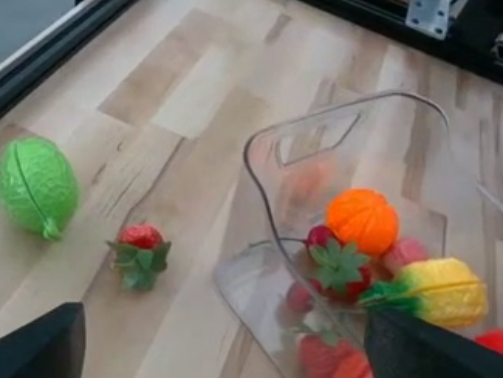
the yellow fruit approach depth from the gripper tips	0.187 m
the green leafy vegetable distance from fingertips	0.221 m
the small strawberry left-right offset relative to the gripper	0.037 m to the left
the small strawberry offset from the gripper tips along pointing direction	0.187 m
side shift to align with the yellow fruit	0.150 m to the right
